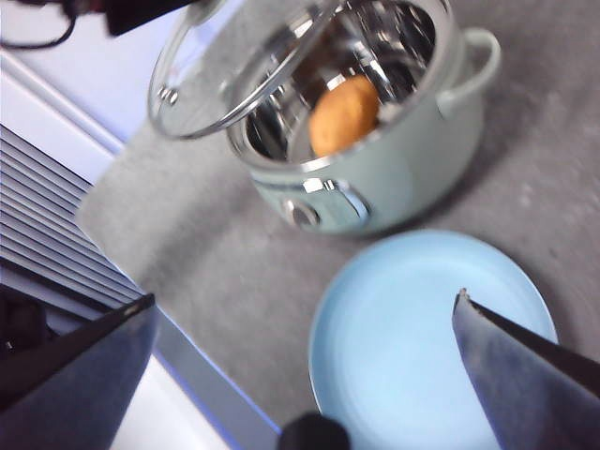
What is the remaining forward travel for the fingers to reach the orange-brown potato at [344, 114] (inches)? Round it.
That'd be 12 inches.

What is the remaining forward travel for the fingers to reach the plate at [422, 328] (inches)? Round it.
That'd be 8 inches.

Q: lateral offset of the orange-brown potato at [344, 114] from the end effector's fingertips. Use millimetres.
Probably 37 millimetres to the right.

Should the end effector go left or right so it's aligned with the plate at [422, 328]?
For the plate at [422, 328], it's right.

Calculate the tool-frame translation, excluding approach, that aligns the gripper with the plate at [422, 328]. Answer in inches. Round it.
It's 4 inches to the right and 6 inches down.

